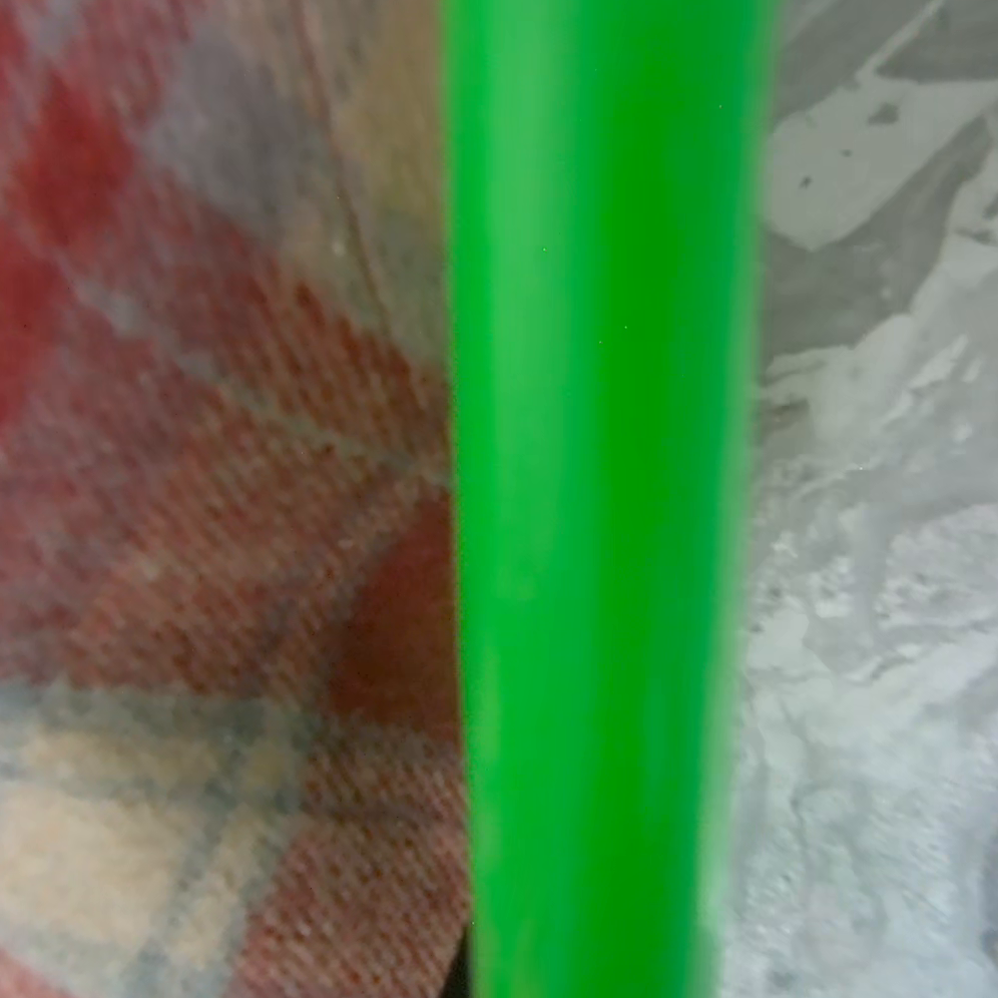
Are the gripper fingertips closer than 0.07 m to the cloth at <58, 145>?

no

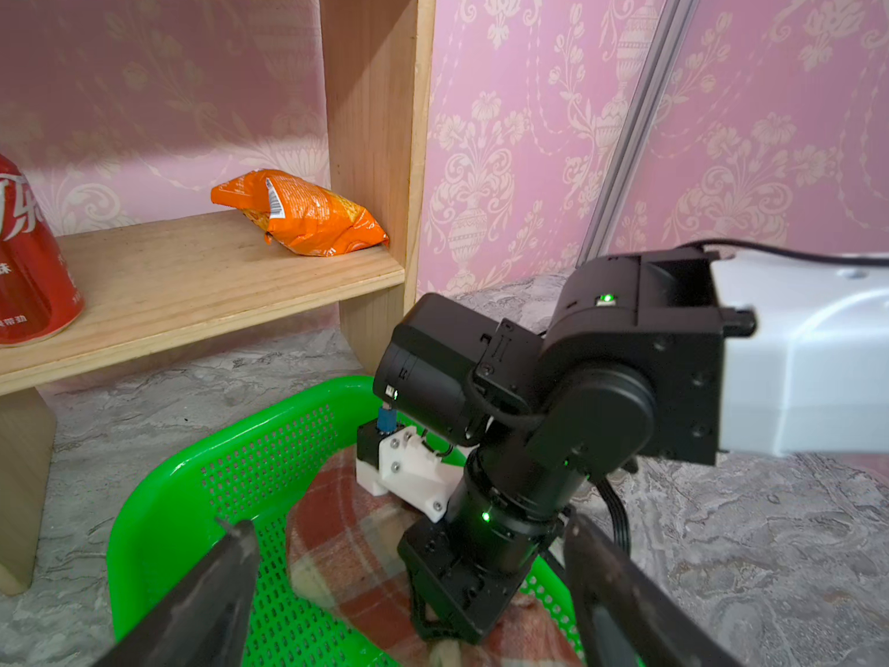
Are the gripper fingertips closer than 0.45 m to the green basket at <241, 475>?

yes

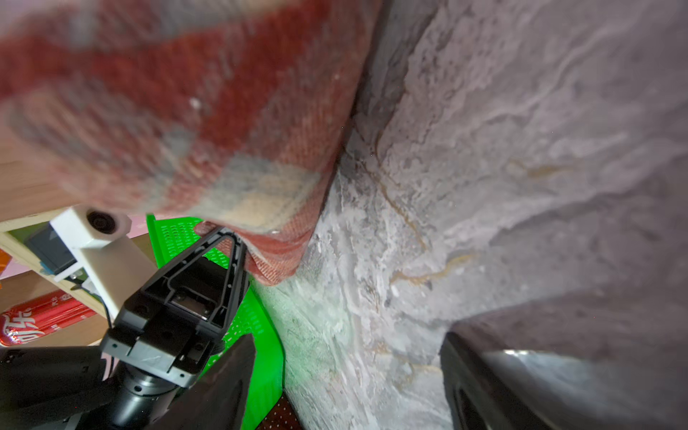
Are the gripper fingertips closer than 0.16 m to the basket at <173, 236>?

no

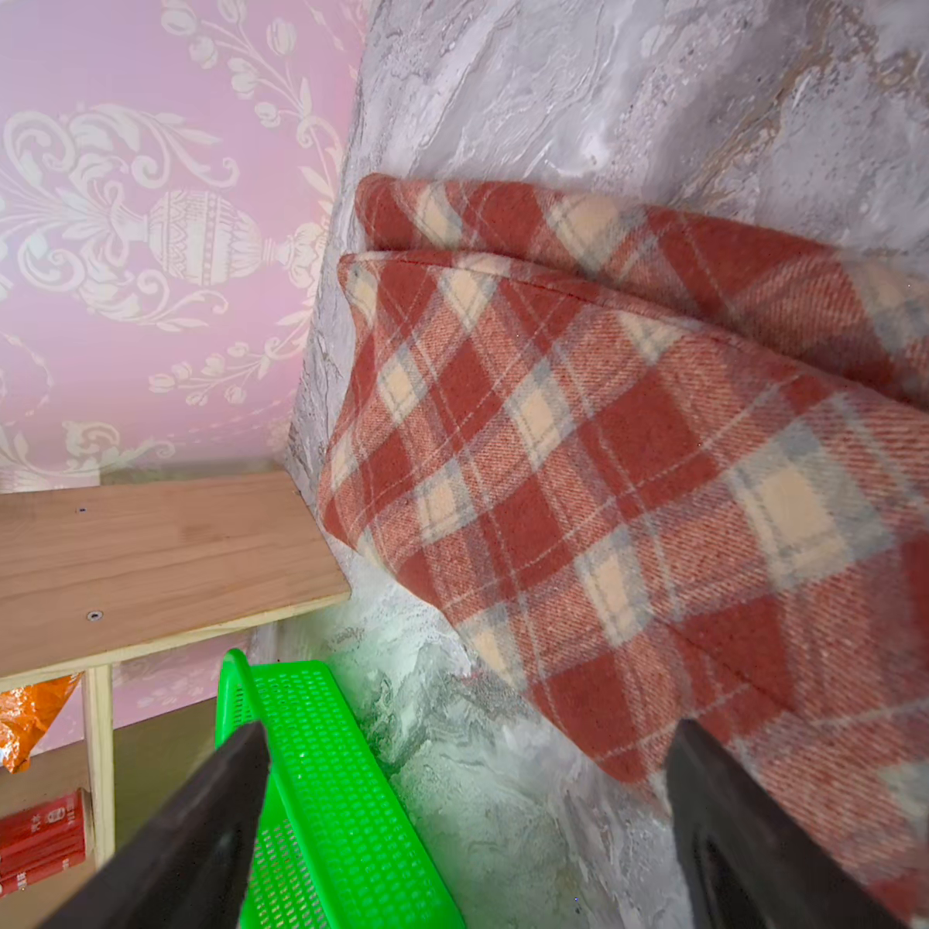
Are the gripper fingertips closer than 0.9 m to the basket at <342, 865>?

yes

